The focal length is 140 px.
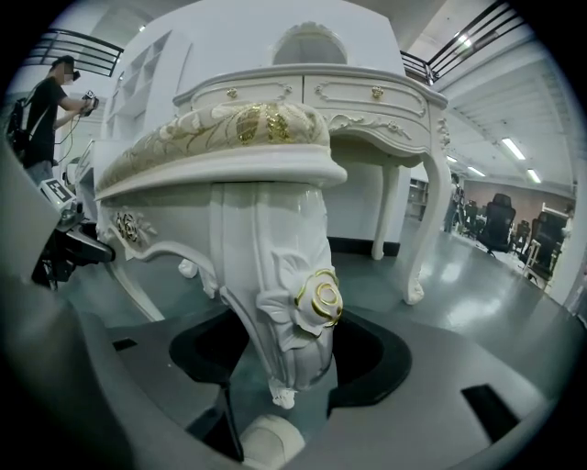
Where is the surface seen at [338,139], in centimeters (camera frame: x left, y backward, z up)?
(-14.2, -37.0, 28.2)

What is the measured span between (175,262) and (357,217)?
3.450 feet

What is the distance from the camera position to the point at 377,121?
0.276 m

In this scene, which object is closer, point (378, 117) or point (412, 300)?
point (378, 117)

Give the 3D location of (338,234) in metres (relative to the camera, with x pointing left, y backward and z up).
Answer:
(-0.292, -0.850, -0.023)

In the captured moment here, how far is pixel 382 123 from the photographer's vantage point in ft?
0.900

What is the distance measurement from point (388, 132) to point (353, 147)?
5.69 inches

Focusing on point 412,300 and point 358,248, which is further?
point 358,248

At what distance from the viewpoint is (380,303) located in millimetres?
456

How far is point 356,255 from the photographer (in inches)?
31.28

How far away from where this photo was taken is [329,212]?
81.3 cm

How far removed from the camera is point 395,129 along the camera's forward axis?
0.270 m

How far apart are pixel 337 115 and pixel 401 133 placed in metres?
0.179

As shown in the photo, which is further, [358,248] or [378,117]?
[358,248]

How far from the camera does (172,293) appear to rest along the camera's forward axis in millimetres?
405

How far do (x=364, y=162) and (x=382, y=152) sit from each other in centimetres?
7.1

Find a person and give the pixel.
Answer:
(46,101)

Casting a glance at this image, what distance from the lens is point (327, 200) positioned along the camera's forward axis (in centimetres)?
79.4
